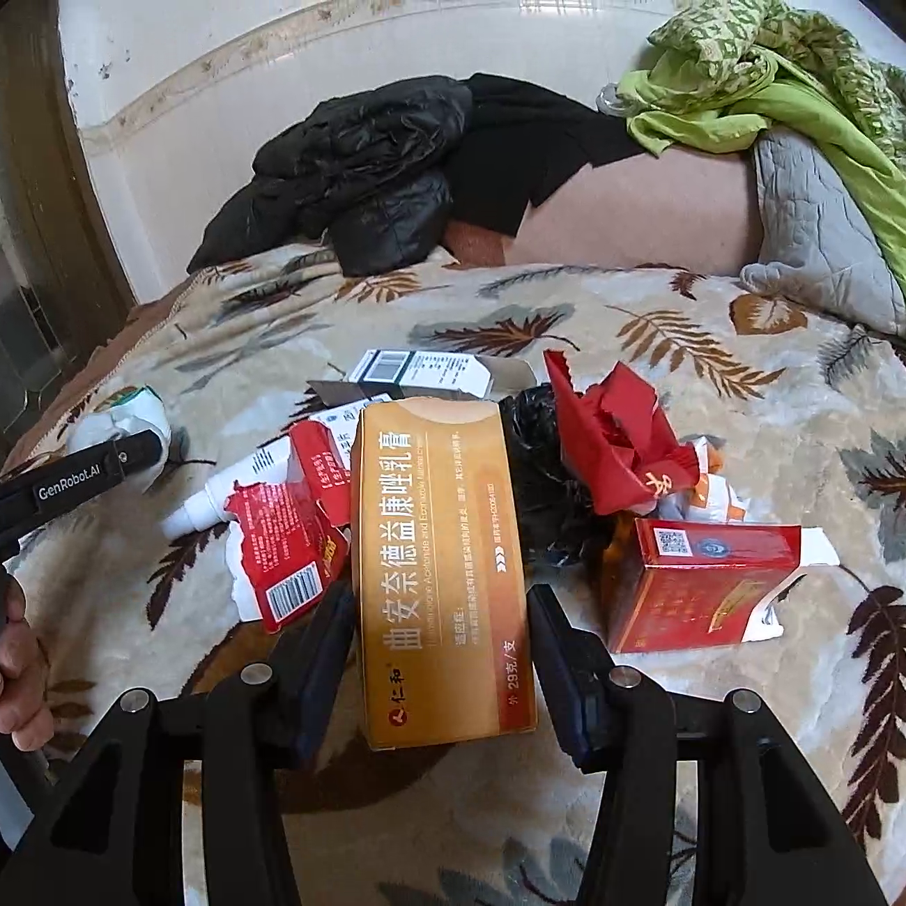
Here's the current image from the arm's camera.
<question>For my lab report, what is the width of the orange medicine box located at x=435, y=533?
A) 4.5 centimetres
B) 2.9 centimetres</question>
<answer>A</answer>
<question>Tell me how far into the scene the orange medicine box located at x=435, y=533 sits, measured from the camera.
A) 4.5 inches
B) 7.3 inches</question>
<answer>A</answer>
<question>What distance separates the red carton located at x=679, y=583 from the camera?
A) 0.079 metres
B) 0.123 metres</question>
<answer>B</answer>
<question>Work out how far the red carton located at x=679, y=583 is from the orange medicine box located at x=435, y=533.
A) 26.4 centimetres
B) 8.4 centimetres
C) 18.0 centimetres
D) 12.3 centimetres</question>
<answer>B</answer>
